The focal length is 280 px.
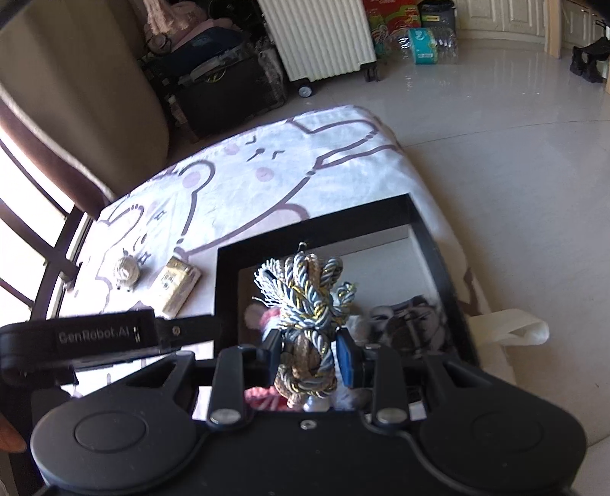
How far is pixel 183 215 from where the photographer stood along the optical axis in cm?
45.9

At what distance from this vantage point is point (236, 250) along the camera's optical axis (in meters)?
0.28

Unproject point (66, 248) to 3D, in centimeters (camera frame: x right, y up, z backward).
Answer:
(-69.9, 4.6, -58.7)

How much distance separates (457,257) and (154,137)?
3.599 feet

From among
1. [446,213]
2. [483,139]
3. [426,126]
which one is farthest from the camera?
[426,126]

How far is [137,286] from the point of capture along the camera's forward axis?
1.297ft

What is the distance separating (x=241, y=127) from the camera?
0.96 meters

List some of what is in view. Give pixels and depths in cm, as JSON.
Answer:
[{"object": "box", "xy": [225, 290], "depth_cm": 26.8}]

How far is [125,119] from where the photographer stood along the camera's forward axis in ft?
2.37

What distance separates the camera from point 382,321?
22.8cm

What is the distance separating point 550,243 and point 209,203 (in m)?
0.65

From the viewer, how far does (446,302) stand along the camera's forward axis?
21.0 cm

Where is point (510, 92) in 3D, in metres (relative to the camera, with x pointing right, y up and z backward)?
(0.742, 0.641, -0.709)

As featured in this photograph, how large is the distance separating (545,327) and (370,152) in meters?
0.34

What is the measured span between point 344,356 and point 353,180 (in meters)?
0.32

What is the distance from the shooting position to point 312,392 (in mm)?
122

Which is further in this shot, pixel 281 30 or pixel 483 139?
pixel 281 30

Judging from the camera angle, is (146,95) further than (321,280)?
Yes
